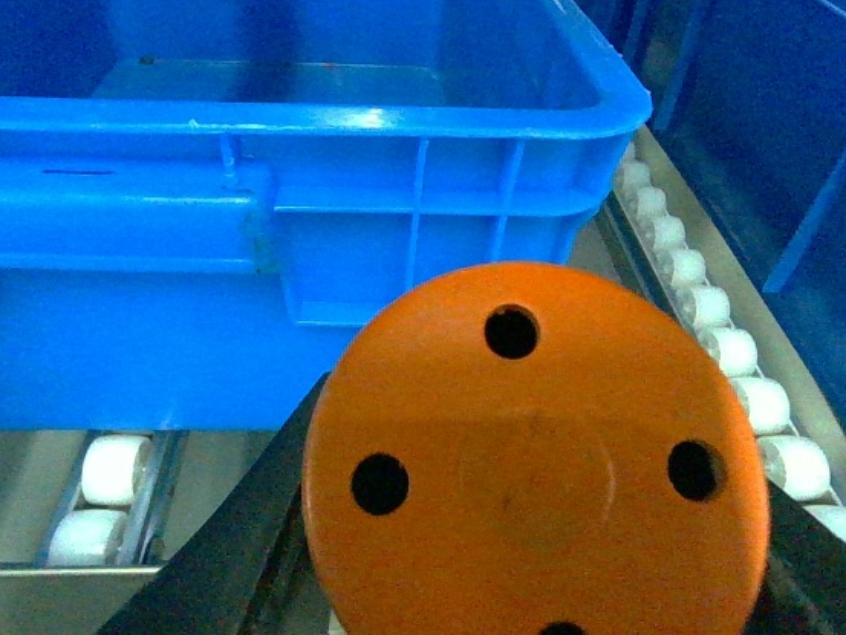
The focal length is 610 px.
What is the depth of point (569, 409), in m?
0.064
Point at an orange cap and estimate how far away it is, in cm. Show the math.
Location: (536, 459)
Edge pixels: (305, 449), (758, 449)
Size in the image = 758 − 305 = 453 px
Actual size ≈ 4.8 cm
Depth = focal length × actual size / size in the image = 610 × 4.8 / 453 = 6.5 cm
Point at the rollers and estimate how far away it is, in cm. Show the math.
Location: (113, 490)
Edge pixels: (83, 467), (141, 471)
Size in the image = √((141 − 83)² + (471 − 467)²) = 58 px
Actual size ≈ 2.5 cm
Depth = focal length × actual size / size in the image = 610 × 2.5 / 58 = 26.3 cm
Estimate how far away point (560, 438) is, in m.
0.063
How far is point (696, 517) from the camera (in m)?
0.062
